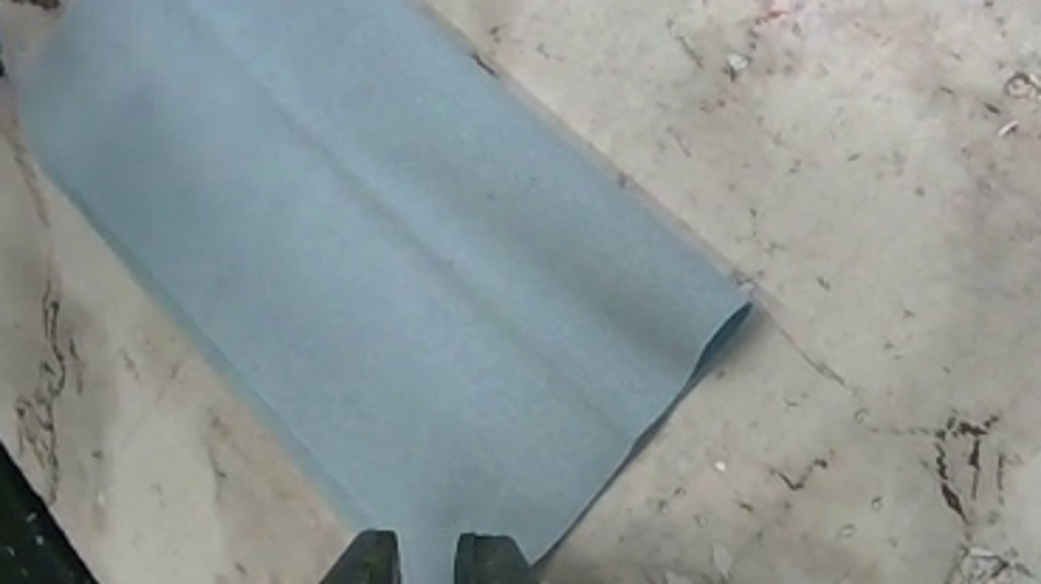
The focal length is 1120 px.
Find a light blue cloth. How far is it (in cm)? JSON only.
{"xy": [458, 314], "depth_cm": 17.0}
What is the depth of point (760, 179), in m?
0.149
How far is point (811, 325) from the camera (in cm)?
14.6
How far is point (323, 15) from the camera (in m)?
0.181
